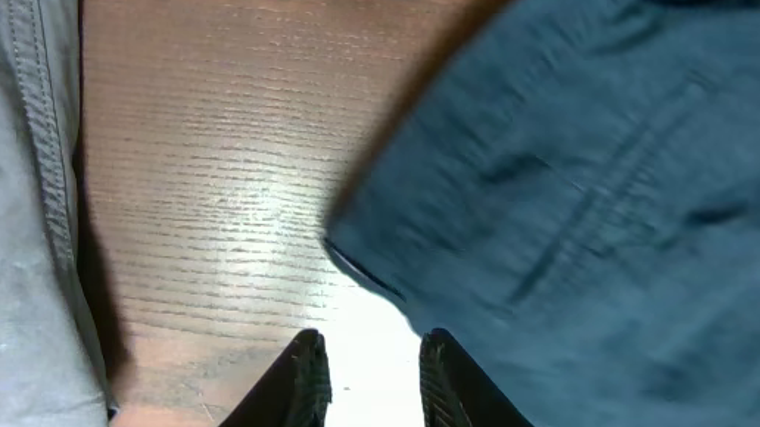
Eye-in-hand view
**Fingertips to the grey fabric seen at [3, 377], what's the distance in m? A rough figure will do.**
0.21 m

